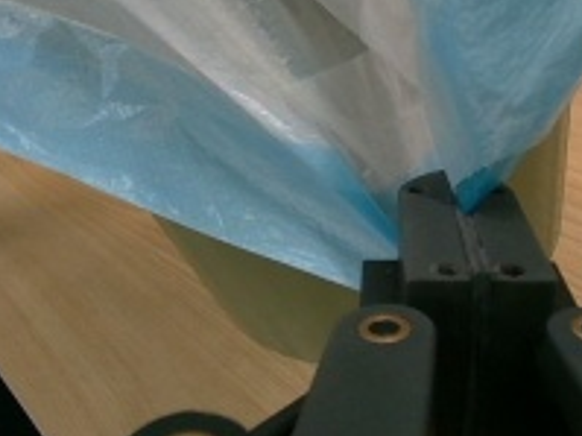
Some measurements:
The depth at the point at (457, 10) is 102 mm.
Of the point at (478, 323) and the point at (54, 48), the one sitting further away is the point at (54, 48).
Along the camera's viewing axis, the point at (361, 109) is 138 mm out.
Going straight from the point at (361, 109) to the point at (481, 376) covers 73 mm.
Of the point at (481, 376) and the point at (527, 4), the one in front from the camera's view is the point at (481, 376).
